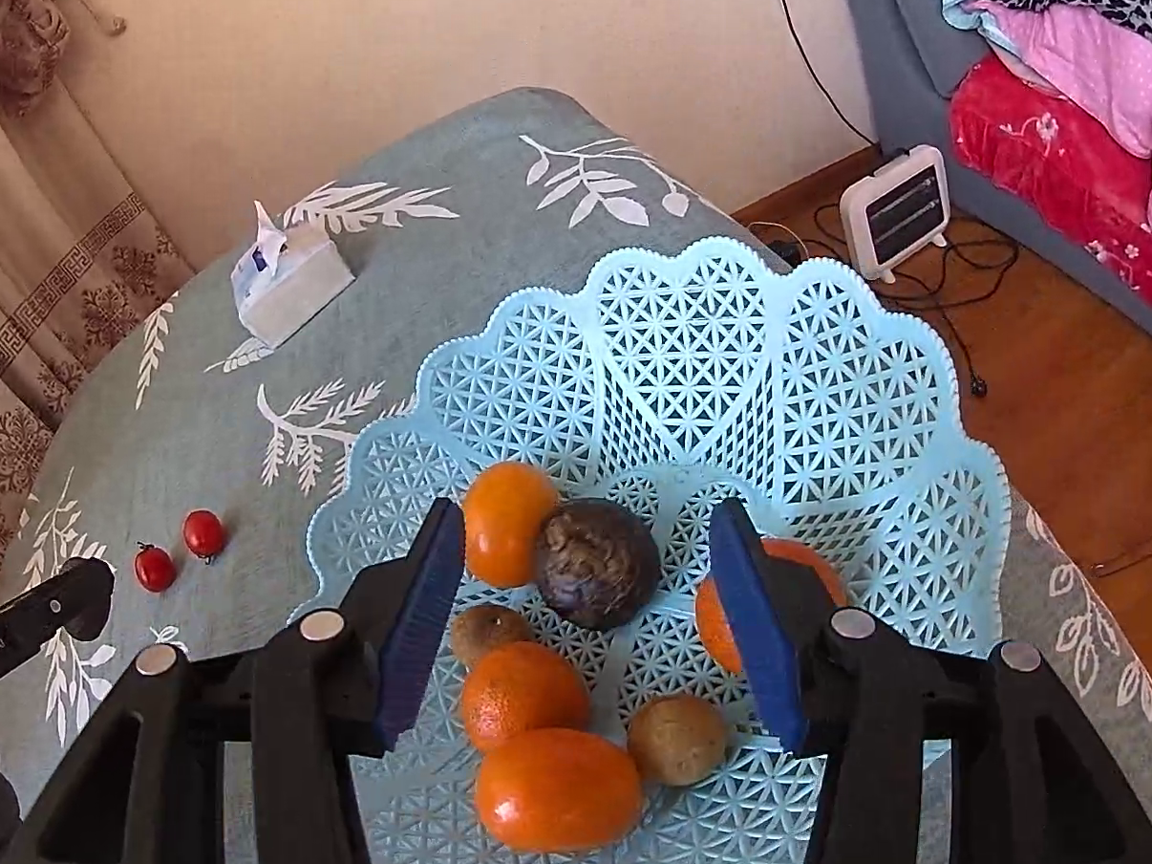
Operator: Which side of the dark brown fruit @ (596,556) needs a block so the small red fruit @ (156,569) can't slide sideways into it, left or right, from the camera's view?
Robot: Left.
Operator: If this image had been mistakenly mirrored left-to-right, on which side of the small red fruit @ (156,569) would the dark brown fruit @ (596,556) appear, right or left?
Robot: Left.
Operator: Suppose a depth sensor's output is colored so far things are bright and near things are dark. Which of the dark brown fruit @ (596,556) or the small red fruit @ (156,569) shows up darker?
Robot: The dark brown fruit.
